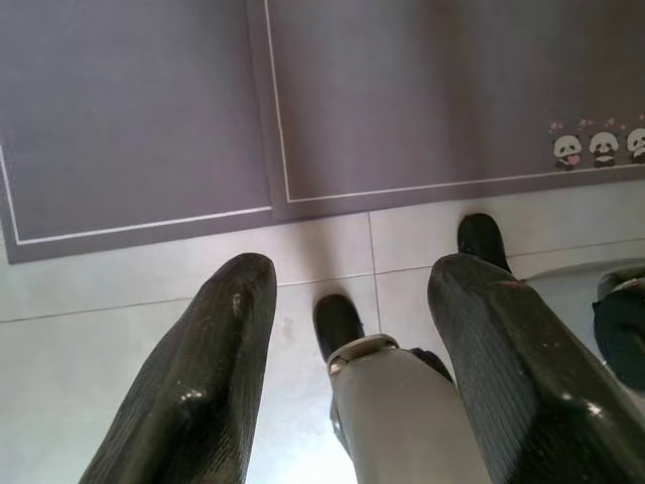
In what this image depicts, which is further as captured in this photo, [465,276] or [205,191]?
[205,191]

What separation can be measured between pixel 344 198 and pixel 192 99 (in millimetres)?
262

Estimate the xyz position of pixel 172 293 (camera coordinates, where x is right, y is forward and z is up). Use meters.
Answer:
(-0.231, 0.624, -0.086)

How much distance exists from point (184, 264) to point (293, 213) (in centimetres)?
18.3

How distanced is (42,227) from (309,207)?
39.6 cm

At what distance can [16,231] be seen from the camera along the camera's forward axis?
1.970 ft

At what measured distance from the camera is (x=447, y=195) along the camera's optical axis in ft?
2.096

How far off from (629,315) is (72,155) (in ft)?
2.205

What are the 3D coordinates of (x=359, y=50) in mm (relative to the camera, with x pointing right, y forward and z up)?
(53, 600, 275)

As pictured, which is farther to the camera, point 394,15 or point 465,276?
point 394,15

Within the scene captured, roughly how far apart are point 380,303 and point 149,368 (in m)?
0.601

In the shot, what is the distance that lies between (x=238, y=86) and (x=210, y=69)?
0.046 metres

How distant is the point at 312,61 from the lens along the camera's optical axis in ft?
1.950

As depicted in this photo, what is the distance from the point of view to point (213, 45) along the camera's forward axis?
58.2 centimetres

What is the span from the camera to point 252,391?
7.4 cm

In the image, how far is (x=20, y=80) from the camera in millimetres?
572

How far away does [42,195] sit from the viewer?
59.6 cm

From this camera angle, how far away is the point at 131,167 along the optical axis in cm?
59.7

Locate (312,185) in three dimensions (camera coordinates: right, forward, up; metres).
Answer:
(-0.016, 0.615, 0.079)

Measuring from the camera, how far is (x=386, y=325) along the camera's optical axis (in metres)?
0.649
